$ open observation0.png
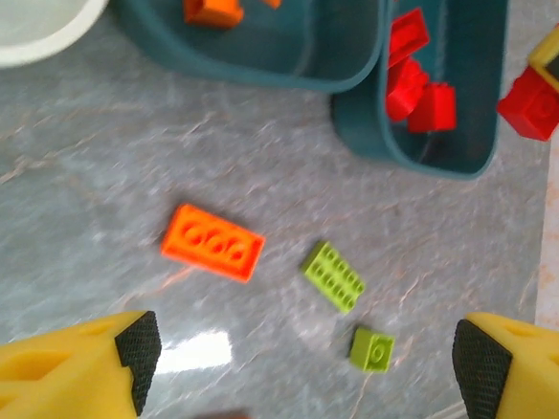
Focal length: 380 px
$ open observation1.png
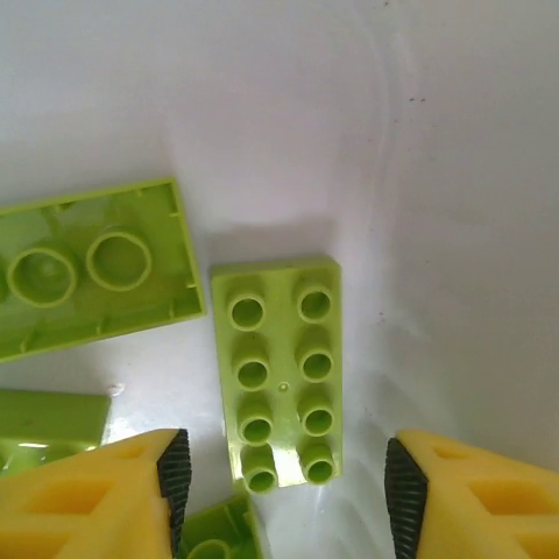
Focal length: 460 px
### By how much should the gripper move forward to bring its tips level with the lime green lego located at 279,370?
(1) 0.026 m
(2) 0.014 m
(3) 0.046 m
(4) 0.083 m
(1)

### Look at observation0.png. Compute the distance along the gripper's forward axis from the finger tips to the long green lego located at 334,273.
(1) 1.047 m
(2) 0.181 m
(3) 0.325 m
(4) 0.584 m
(2)

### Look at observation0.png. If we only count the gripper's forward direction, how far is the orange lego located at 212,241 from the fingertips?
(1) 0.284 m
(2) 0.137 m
(2)

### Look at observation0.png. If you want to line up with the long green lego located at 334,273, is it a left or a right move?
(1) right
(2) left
(1)

